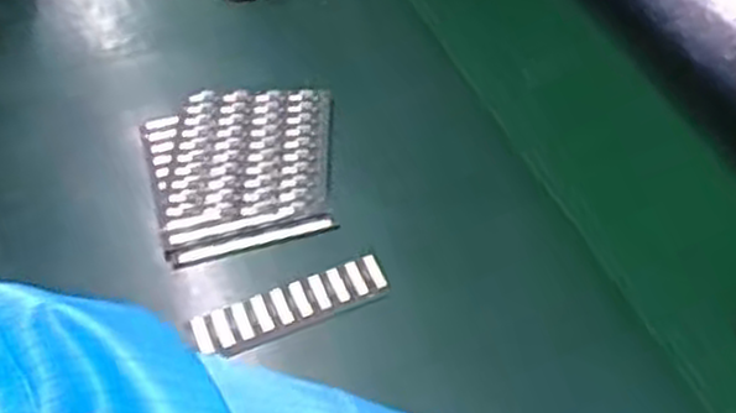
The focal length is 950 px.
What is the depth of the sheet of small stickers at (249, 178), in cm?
54.6
